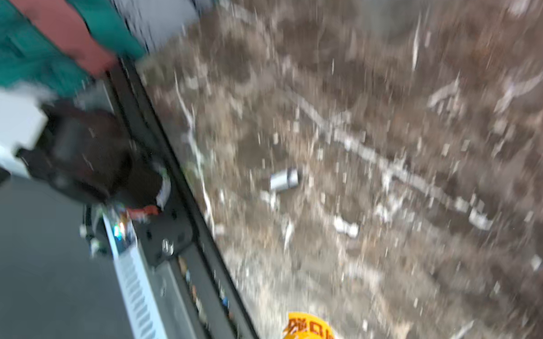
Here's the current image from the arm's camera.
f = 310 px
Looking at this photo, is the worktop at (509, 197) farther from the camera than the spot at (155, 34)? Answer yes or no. no
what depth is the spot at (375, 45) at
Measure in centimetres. About 40.3 centimetres.
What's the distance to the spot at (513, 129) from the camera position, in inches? Estimated at 11.1 inches.
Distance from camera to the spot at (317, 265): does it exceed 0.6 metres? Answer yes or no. no
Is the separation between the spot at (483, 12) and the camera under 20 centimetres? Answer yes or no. no
